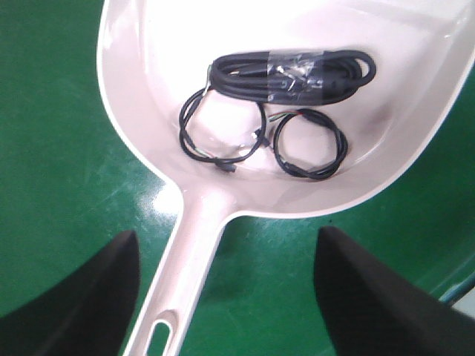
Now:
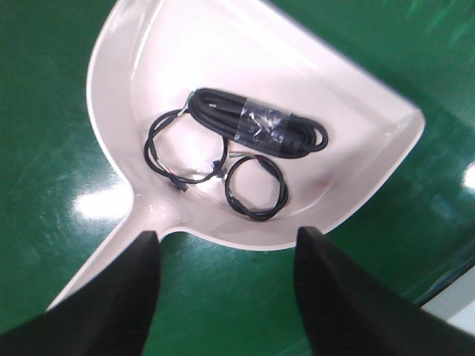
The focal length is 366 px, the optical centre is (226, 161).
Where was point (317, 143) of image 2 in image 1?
[363, 75]
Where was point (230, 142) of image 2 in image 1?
[266, 105]
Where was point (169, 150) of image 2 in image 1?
[206, 133]
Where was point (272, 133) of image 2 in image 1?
[309, 81]
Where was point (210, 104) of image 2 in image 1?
[232, 73]
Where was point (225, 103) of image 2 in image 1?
[248, 65]
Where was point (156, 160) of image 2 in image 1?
[194, 149]
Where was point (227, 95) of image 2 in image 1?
[247, 55]
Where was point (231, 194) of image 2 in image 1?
[283, 160]
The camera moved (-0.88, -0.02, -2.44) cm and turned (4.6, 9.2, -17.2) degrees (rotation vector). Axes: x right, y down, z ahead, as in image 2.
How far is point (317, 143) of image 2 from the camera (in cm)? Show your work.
In image 1: (363, 75)
Lens distortion: small
Without the rotation = (363, 75) rotated by (-4.6, -9.2, 17.2) degrees = (313, 142)
Parallax in x = 313 - 317 = -4 px, too small to triangulate
Estimated depth ≈ 28.0 cm
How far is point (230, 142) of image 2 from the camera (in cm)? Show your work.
In image 1: (266, 105)
Lens distortion: small
Without the rotation = (266, 105) rotated by (-4.6, -9.2, 17.2) degrees = (218, 140)
Parallax in x = 218 - 230 = -12 px
Pixels from centre = 218 - 226 = -8 px
Depth = (focal length · move right - pixels from centre · move ahead) / parallax = (366 · (-0.88) - (-8) · (-2.44)) / (-12) = (-322.08 - 19.52) / (-12) = -341.6 / (-12) = 28.5 cm
